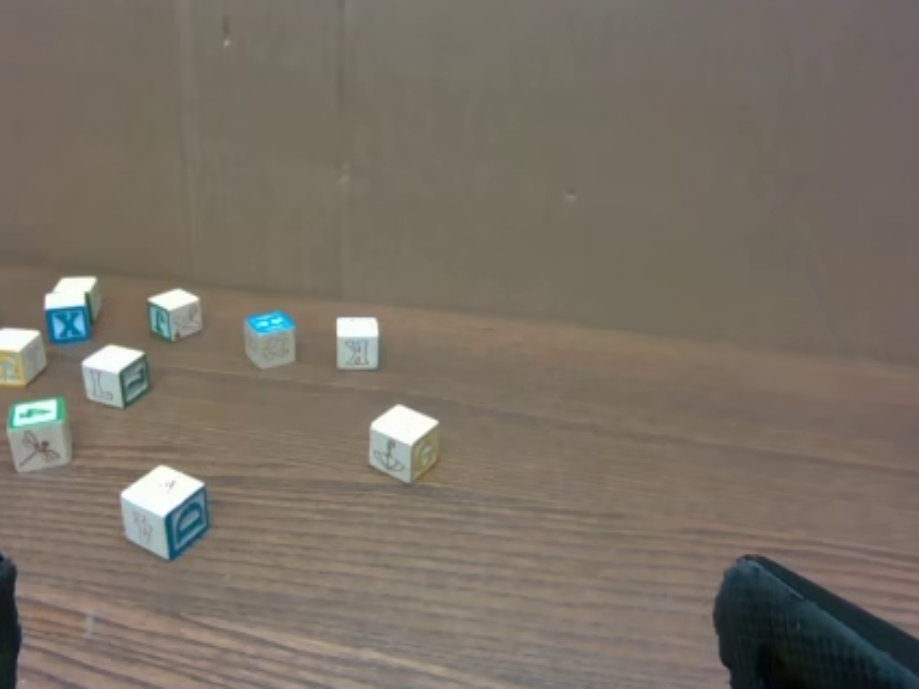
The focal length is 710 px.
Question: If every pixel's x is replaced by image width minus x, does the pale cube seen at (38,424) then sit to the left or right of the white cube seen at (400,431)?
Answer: right

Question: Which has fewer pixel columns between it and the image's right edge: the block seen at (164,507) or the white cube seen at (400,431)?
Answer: the white cube

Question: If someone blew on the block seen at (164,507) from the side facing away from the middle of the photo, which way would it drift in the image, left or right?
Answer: right

